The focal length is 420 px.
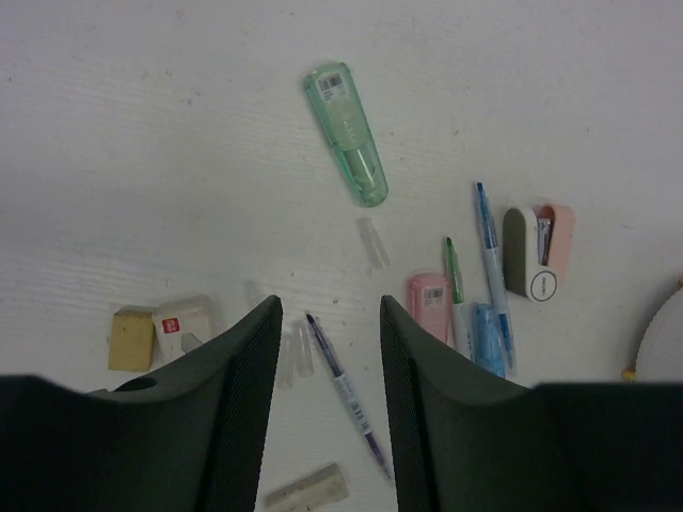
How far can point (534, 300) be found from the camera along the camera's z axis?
10.72 inches

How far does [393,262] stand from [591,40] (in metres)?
0.205

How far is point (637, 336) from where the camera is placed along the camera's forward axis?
333 millimetres

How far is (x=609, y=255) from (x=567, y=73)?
13.8 cm

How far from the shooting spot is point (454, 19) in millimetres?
256

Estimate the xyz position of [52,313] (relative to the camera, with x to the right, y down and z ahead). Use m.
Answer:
(-0.166, 0.030, 0.231)

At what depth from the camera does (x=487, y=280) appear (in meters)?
0.292

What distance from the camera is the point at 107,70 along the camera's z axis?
0.715ft

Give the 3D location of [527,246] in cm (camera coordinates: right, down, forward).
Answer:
(11.5, -0.8, 26.5)

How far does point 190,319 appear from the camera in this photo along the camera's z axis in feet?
0.768

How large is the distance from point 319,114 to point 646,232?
267 millimetres

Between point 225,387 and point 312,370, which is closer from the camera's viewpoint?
point 225,387

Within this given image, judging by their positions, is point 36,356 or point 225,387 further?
point 36,356

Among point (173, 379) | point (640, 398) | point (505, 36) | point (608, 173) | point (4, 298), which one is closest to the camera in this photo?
point (640, 398)

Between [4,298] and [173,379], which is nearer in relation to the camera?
[173,379]

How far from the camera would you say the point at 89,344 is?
238 millimetres

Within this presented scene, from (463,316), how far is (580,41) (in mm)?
203

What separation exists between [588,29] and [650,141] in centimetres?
9.6

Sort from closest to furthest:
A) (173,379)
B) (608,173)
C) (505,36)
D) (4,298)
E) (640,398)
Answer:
(640,398) → (173,379) → (4,298) → (505,36) → (608,173)

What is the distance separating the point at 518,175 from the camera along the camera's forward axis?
0.284 metres

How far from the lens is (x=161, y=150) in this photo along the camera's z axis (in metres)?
0.230

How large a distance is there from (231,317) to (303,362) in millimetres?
55

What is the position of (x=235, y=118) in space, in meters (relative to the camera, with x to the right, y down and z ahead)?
(-0.064, -0.080, 0.237)
